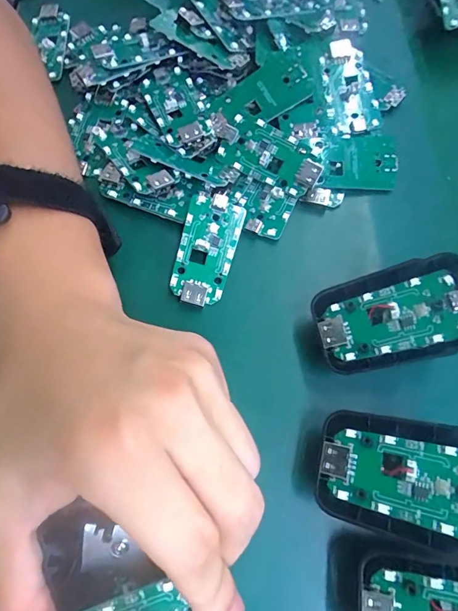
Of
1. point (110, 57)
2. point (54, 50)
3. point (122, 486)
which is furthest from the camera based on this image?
point (54, 50)

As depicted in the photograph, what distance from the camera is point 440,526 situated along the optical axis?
14.1 centimetres

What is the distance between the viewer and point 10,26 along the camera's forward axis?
0.21 meters

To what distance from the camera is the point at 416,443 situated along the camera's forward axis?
0.510ft

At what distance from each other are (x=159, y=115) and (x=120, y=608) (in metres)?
0.24

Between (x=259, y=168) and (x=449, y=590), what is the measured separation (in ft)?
0.71

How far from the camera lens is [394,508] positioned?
0.487 feet

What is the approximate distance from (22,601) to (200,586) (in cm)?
6.2

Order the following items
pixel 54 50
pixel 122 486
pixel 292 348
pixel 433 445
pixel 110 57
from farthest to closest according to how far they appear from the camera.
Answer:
pixel 54 50 → pixel 110 57 → pixel 292 348 → pixel 433 445 → pixel 122 486

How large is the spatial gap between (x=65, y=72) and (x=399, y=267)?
0.26 meters

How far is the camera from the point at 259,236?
220 mm

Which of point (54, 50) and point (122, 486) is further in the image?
point (54, 50)

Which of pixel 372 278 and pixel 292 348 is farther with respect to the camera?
pixel 292 348

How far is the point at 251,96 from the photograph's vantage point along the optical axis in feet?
0.76

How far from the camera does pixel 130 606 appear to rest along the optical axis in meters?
0.14

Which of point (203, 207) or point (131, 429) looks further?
point (203, 207)

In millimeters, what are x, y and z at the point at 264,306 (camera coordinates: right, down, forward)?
(20, 0, 209)

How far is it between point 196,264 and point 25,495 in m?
0.13

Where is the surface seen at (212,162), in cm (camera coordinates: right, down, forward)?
(-1.0, -8.9, 23.4)

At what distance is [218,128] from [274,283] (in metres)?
0.10

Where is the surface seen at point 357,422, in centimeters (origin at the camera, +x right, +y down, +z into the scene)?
(5.6, 5.1, 16.4)

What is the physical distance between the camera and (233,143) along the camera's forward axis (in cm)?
22.9

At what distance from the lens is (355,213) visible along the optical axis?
228 mm
